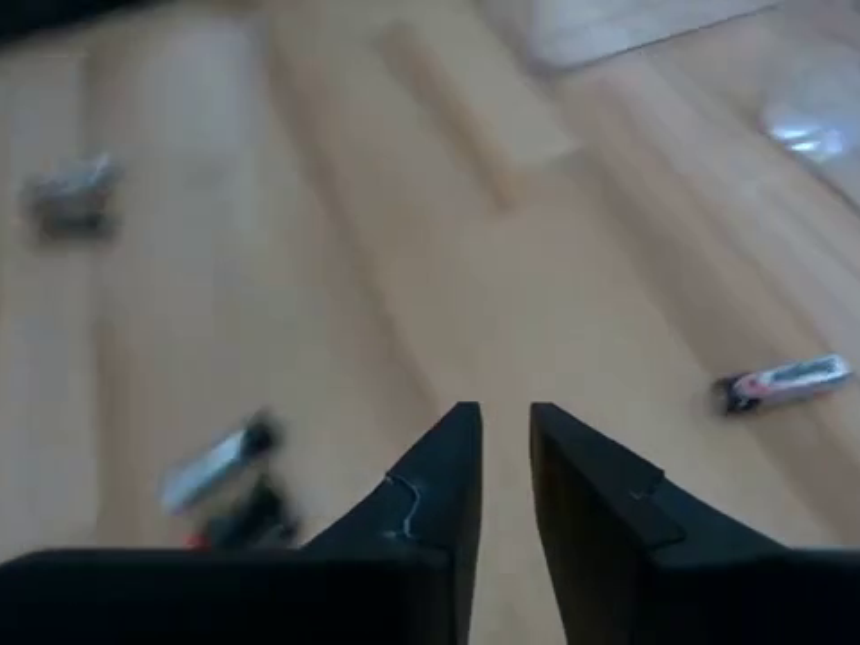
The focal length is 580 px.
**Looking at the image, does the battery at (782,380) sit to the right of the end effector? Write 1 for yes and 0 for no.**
1

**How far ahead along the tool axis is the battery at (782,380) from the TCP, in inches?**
4.2

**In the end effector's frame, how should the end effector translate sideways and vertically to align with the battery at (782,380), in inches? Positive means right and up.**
(4.7, -1.7)

